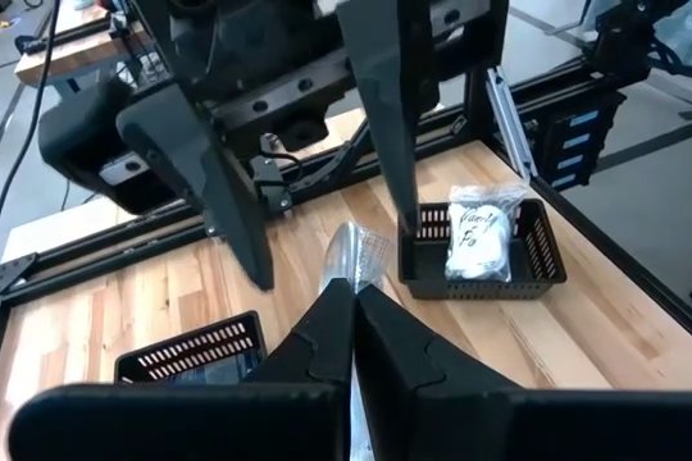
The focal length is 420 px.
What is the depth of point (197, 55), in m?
0.153
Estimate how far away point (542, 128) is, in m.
0.652
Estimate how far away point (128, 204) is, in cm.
19.1
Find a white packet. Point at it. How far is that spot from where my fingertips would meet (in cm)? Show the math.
Where the fingertips would meet: pixel (350, 306), depth ≈ 11.0 cm
White packet: pixel (483, 206), depth ≈ 43.9 cm
Forward = object depth - fingertip depth = 43.9 - 11.0 = 32.9 cm
Right of the fingertips ≈ 17.2 cm
Down from the fingertips ≈ -4.8 cm
Total distance = sqrt(forward^2 + right^2 + down^2) = sqrt(32.9^2 + 17.2^2 + (-4.8)^2) = 37.4 cm
